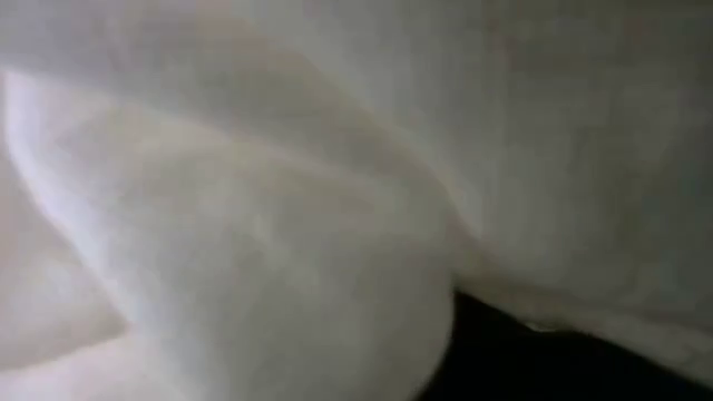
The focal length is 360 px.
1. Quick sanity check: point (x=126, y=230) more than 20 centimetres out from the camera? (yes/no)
no
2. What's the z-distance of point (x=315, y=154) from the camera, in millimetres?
approximately 103 millimetres
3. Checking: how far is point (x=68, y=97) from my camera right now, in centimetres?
approximately 10.1 centimetres
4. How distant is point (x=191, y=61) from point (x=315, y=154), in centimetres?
approximately 4.2 centimetres
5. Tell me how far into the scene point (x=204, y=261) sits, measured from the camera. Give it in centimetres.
approximately 9.6 centimetres
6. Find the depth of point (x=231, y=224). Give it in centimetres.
approximately 9.7 centimetres
